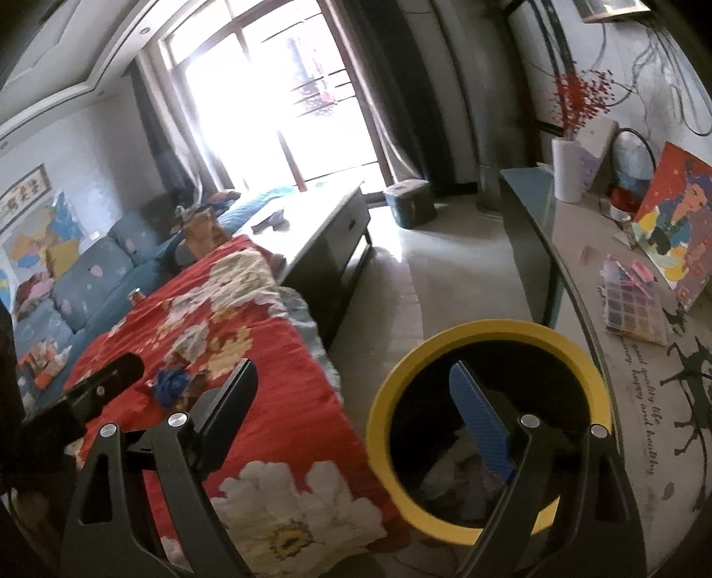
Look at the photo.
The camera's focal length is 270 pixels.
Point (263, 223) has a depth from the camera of one hundred thirty centimetres.
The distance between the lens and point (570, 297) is forty-two centimetres.
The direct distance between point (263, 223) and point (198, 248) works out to forty centimetres.
